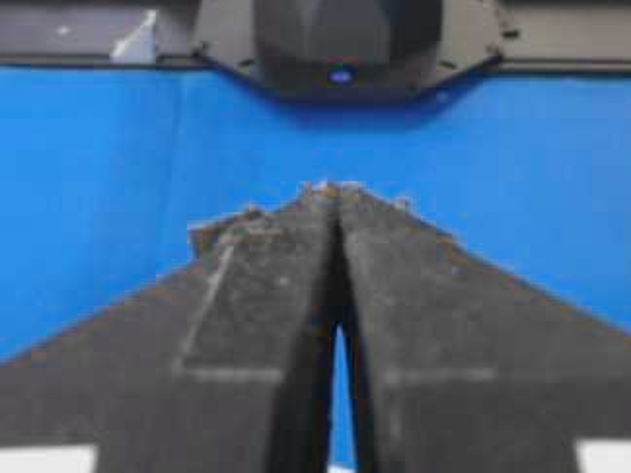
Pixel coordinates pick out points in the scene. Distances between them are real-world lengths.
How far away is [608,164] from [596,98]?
3.01 inches

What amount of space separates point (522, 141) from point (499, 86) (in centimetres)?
6.4

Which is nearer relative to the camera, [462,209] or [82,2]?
[462,209]

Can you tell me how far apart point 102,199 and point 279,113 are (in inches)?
5.10

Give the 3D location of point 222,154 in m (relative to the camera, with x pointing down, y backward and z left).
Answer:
(-0.045, -0.693, 0.051)

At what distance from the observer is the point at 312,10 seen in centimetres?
74.1

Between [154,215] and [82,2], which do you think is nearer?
[154,215]

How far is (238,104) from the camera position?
74.1 centimetres

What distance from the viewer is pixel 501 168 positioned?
0.683m

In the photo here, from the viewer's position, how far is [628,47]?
2.635 feet

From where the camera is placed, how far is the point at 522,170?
2.243ft

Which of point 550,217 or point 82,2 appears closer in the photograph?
point 550,217

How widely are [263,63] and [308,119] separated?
5.5 centimetres

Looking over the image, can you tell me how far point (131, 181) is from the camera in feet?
2.188

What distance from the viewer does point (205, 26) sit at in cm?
80.3

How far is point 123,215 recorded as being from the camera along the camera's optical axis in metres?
0.642

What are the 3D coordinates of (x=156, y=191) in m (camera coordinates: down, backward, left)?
(-0.023, -0.660, 0.083)

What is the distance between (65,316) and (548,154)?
0.930ft

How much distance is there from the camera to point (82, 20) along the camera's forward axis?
0.843 m

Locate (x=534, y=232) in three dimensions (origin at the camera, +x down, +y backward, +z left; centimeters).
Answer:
(-0.2, -63.5, -11.0)

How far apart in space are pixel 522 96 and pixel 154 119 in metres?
0.218
